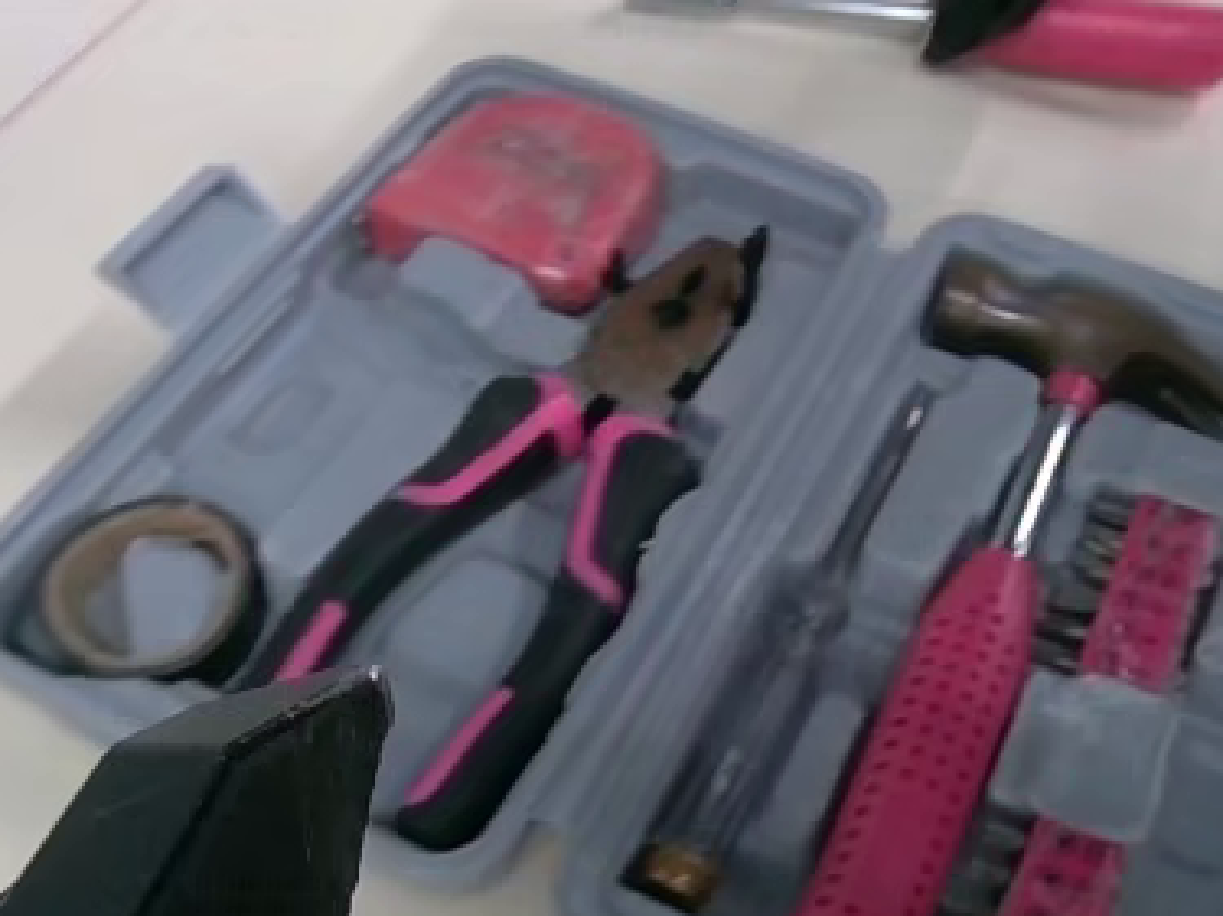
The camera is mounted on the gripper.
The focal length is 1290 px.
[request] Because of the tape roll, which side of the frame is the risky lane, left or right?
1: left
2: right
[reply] 1
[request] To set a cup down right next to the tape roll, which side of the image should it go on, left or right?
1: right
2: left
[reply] 2
